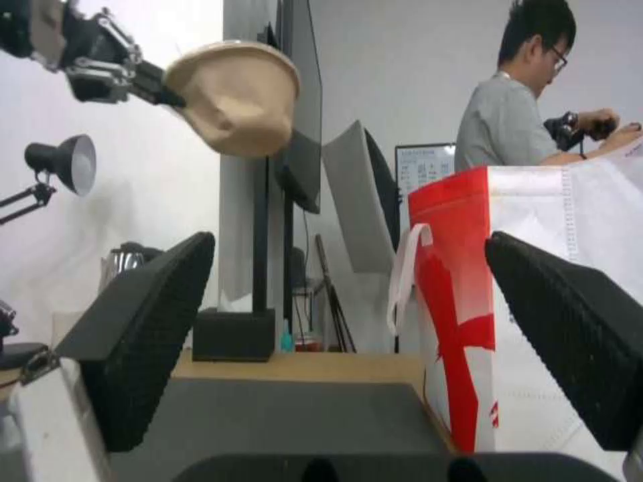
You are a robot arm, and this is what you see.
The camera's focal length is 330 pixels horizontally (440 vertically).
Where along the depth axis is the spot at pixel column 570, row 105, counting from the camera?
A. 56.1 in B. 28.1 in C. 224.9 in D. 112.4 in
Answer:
D. 112.4 in
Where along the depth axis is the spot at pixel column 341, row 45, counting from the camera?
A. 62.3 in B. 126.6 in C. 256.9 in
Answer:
B. 126.6 in
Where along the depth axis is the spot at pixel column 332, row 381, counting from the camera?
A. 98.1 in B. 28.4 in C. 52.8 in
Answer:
B. 28.4 in
